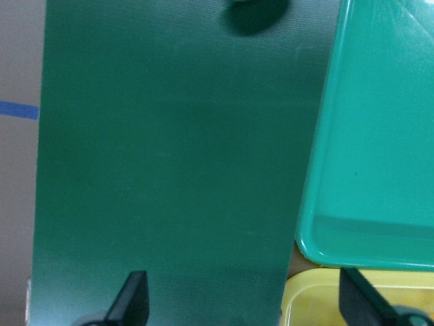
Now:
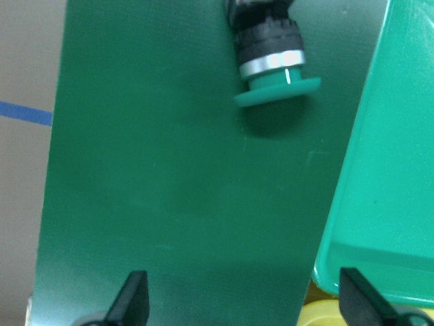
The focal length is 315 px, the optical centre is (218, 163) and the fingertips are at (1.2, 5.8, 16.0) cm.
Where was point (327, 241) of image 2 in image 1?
[311, 213]
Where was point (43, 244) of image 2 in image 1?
[38, 237]
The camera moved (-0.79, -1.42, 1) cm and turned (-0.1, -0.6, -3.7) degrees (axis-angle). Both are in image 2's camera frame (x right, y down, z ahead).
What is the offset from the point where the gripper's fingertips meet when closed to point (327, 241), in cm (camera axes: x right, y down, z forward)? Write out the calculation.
Same point in image 1: (311, 213)
Lens distortion: small
Without the rotation = (311, 213) rotated by (0.1, 0.6, 3.7) degrees = (311, 219)
Shift in y = 219 - 241 = -22 px
Pixels from centre = 219 - 163 = 56 px
Depth = (focal length · move down - pixels from centre · move ahead) / shift = (315 · (-1.42) - 56 · 1) / (-22) = (-447.3 - 56) / (-22) = -503.3 / (-22) = 22.9 cm
Right of the camera = (x - centre x) · depth / focal length = (327 - 218) · 22.9 / 315 = 7.9 cm
Down from the camera = (y - centre y) · depth / focal length = (241 - 163) · 22.9 / 315 = 5.7 cm
From the fingertips = (right, down, depth) - fingertips = (7.9, 5.7, 22.9) - (1.2, 5.8, 16.0) = (6.7, -0.1, 6.9) cm
Between the fingers? no
